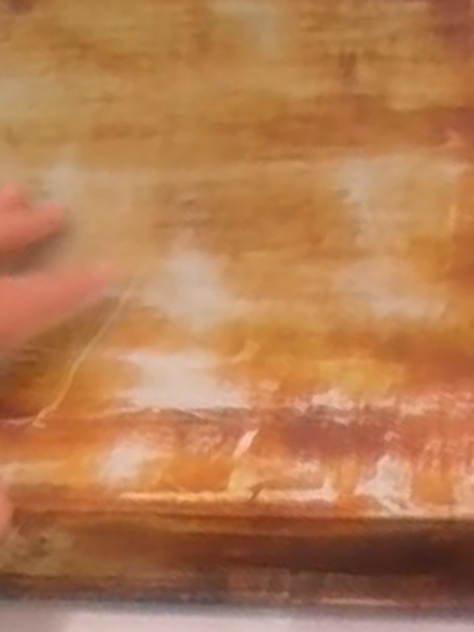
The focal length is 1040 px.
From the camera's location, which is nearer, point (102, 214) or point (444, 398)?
point (444, 398)

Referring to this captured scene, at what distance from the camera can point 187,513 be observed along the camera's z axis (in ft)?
1.272

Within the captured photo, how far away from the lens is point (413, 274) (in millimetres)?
435

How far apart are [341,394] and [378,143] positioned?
13.1 cm

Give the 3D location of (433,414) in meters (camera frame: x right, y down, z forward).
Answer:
(0.072, 0.036, 0.401)

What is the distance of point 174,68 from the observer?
20.06 inches

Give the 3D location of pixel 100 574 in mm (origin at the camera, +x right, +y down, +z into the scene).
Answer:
(-53, 99, 410)

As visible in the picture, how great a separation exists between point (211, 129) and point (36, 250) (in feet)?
0.342

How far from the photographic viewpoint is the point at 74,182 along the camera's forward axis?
0.468 meters

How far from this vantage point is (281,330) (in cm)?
42.2

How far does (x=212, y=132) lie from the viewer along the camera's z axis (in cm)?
48.3

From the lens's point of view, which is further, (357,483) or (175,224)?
(175,224)

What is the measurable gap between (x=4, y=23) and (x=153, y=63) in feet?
0.298

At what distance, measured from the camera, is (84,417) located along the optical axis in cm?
40.3

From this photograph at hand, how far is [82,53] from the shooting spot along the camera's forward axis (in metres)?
0.518

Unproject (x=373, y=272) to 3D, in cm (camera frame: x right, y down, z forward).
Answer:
(5.6, -1.8, 43.6)

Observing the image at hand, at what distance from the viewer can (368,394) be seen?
1.333 feet

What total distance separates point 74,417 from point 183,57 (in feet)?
0.674

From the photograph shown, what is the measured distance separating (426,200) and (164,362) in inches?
5.36

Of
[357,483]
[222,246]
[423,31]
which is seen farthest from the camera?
[423,31]

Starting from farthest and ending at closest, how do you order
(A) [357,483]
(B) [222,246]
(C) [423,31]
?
(C) [423,31] → (B) [222,246] → (A) [357,483]

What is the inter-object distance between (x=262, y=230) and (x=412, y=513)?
0.134 metres

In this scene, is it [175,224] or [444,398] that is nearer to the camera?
[444,398]
